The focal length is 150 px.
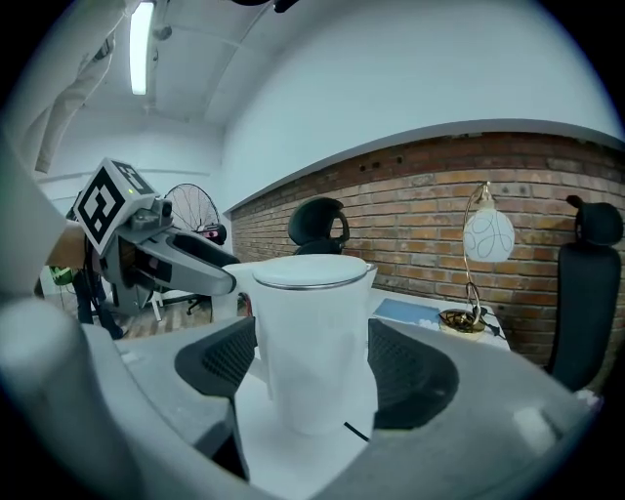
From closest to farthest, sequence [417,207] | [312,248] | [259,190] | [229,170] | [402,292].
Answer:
[312,248] < [417,207] < [402,292] < [259,190] < [229,170]

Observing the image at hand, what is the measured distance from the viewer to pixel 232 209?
211.6 centimetres

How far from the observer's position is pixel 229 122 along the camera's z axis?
6.791ft

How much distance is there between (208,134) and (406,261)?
11.814ft

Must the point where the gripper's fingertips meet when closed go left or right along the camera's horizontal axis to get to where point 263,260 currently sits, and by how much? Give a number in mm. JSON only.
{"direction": "left", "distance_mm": 561}

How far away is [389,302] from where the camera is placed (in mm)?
557

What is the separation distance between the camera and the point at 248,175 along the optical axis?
145.2cm

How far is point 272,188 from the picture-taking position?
129.0cm

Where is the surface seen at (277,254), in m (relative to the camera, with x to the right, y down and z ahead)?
(-0.336, 0.074, 1.419)

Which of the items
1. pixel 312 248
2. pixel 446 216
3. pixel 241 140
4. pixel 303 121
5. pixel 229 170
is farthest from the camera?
pixel 229 170

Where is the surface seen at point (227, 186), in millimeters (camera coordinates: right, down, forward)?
(-1352, -968, 2055)

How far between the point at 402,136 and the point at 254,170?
1.345 metres

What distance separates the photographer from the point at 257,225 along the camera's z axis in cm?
169.4

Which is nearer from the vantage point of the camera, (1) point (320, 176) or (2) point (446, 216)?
(2) point (446, 216)

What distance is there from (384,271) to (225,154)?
3.037 metres

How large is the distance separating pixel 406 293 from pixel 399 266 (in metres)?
0.144

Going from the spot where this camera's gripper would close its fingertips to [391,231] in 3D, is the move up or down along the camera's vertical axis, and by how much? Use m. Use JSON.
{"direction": "up", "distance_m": 0.128}

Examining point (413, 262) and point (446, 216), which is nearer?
point (446, 216)

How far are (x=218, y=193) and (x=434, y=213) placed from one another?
3046 mm

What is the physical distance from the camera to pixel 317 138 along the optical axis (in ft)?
2.489

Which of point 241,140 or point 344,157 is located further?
point 241,140

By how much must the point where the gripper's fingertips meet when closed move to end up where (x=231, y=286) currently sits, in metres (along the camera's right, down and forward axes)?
(-0.081, -0.009, 0.040)

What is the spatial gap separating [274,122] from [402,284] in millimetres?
1558

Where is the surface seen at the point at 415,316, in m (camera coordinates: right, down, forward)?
(0.360, 0.244, 0.422)

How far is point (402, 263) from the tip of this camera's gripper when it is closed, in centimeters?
71.2

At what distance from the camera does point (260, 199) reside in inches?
62.79

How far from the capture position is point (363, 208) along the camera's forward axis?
0.777 m
